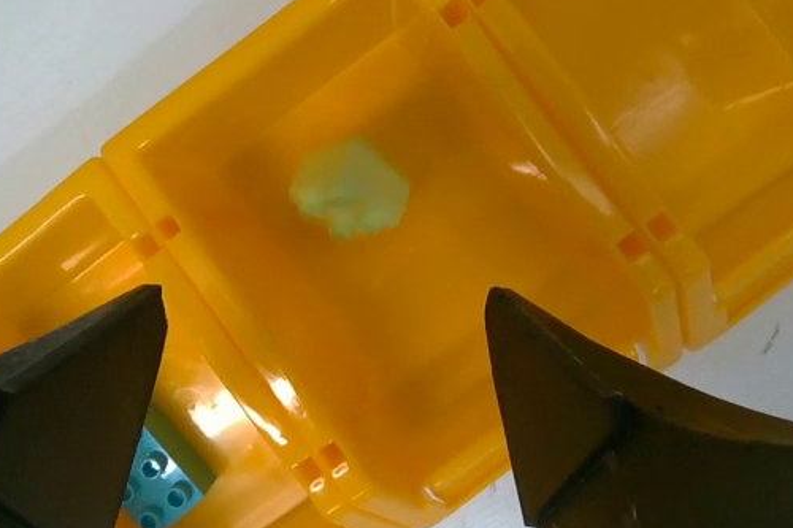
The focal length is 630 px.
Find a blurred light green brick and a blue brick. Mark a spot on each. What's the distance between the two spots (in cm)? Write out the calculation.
Blurred light green brick: at (349, 186), depth ≈ 25.9 cm
Blue brick: at (162, 482), depth ≈ 26.1 cm
Gap across the image ≈ 14.8 cm
Depth gap = 26.1 - 25.9 = 0.2 cm
Distance = √(gap across the image² + depth gap²) = √(14.8² + 0.2²) = 14.8 cm
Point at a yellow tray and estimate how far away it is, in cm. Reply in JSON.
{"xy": [222, 308], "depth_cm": 19.8}
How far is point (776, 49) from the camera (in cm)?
25.0
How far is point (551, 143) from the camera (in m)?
0.188
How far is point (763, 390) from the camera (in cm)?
25.6
